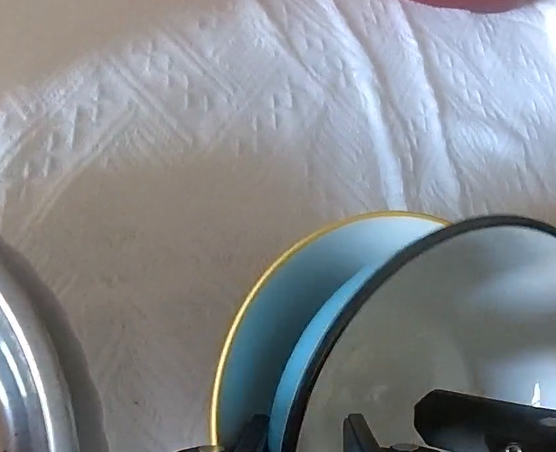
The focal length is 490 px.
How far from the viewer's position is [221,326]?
213 mm

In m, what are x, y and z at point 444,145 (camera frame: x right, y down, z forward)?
(0.101, -0.052, 0.289)

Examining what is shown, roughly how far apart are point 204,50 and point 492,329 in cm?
20.4

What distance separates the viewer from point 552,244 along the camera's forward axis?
13.8 cm

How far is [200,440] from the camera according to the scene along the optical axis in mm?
190

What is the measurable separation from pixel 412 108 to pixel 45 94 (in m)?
0.21

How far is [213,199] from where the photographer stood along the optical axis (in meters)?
0.23

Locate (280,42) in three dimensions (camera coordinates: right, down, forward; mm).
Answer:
(0, -109, 278)

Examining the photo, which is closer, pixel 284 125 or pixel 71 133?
pixel 71 133

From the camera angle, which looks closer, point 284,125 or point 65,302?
point 65,302

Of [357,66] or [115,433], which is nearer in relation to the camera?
[115,433]

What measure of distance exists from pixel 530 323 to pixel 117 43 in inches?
9.44

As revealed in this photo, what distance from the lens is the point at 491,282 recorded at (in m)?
0.16

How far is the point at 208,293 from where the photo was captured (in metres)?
0.22

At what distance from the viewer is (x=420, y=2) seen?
1.105 feet

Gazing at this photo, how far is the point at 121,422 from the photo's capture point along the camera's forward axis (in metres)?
0.18

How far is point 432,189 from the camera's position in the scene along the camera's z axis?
27.5cm

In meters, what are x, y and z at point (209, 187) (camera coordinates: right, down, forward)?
(-0.033, -0.019, 0.235)

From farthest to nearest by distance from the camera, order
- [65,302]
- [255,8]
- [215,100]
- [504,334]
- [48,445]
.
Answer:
[255,8], [215,100], [65,302], [504,334], [48,445]

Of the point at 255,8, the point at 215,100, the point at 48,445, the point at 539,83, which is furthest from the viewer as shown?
the point at 539,83

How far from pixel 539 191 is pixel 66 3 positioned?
0.32 m

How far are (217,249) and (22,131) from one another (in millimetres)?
114

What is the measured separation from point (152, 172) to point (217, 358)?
3.63 inches
